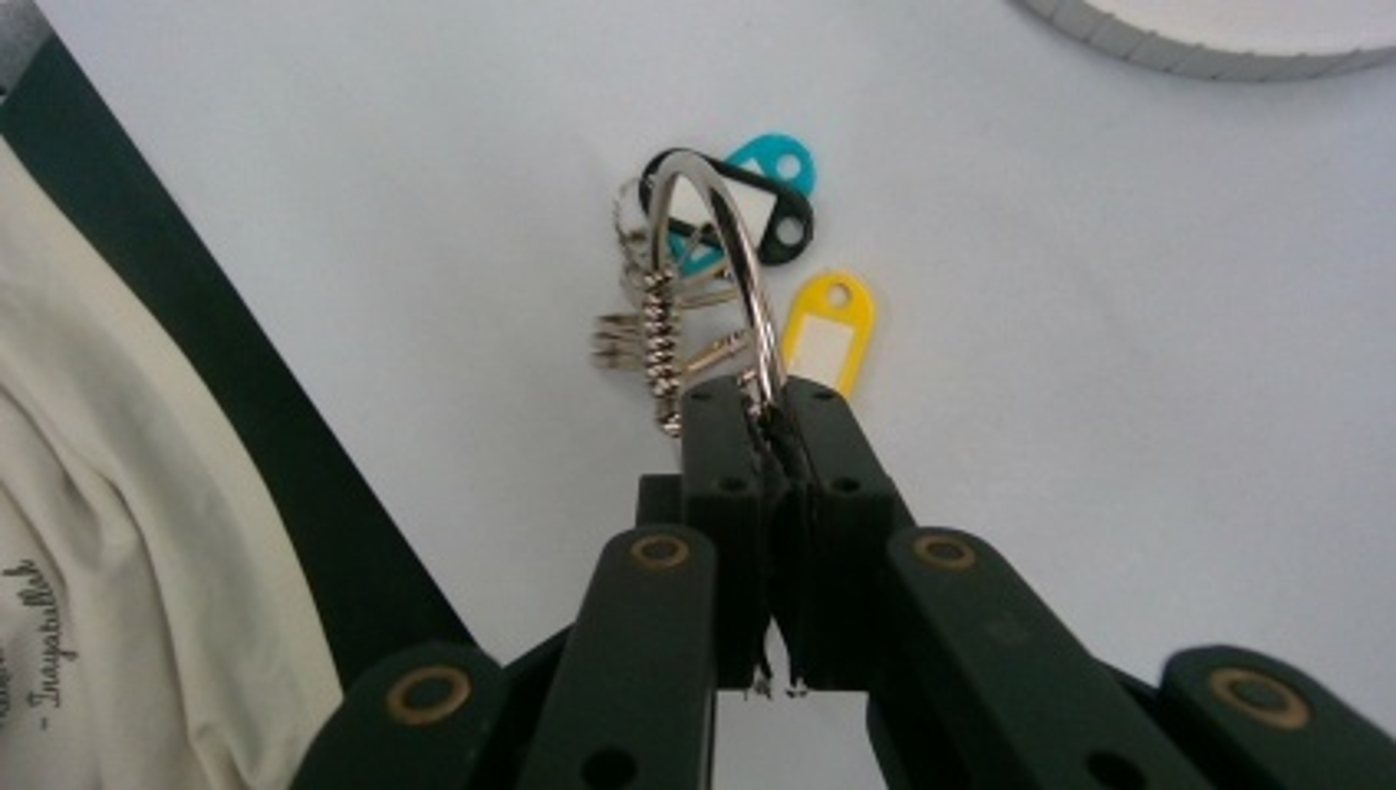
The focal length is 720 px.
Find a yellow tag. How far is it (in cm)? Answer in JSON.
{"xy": [831, 320], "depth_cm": 18.8}
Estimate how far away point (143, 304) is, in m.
0.314
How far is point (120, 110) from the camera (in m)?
0.230
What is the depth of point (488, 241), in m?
0.210
